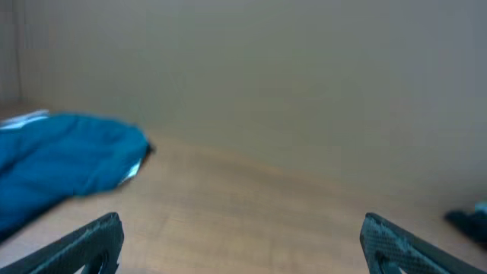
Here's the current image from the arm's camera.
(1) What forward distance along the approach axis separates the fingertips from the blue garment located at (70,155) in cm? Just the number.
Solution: 26
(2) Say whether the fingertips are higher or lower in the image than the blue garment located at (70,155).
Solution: lower
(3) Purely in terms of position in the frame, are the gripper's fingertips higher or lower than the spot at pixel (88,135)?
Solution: lower
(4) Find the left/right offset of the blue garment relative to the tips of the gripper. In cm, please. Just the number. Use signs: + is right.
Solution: -27
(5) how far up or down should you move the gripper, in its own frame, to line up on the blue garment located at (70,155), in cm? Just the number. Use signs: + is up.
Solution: -12
